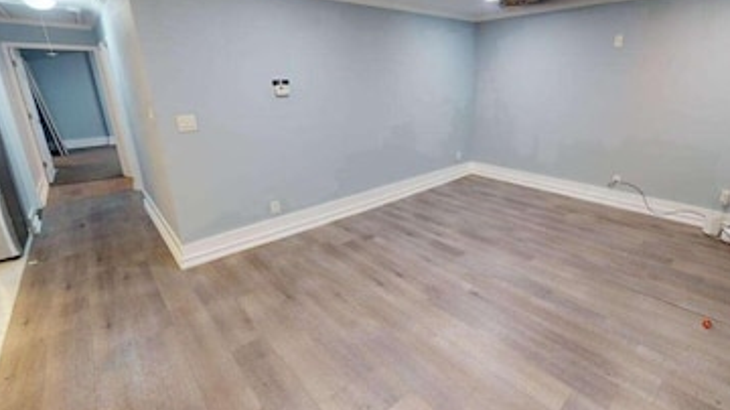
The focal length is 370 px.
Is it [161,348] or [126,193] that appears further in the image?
[126,193]

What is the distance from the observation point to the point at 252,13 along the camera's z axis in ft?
10.5

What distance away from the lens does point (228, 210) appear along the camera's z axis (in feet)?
11.6

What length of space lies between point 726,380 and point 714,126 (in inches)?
103

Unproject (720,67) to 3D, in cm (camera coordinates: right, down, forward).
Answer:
(337, -129, 284)

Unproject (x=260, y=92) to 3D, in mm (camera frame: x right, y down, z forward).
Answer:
(-873, -1055, 3415)

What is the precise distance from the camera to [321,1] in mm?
3532

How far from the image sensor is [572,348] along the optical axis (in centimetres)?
203

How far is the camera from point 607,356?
195cm

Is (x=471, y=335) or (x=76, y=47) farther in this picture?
(x=76, y=47)

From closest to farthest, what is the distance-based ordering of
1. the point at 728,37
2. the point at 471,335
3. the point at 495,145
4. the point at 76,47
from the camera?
1. the point at 471,335
2. the point at 728,37
3. the point at 495,145
4. the point at 76,47

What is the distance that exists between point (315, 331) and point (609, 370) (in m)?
1.70

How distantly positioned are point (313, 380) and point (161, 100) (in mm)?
2359

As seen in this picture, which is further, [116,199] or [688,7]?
[116,199]

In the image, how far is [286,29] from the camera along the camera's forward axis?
11.2 feet

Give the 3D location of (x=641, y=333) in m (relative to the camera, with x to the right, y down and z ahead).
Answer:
(1.72, 0.77, 2.06)

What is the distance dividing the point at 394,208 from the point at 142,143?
280 cm

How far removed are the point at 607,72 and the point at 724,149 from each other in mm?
1361

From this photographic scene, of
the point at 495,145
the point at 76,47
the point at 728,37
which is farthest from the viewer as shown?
the point at 76,47

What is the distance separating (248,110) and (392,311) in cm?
216

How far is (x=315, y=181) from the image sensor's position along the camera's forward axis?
13.1 ft

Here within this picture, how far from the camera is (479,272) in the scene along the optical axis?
2866mm

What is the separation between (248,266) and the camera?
3.32m
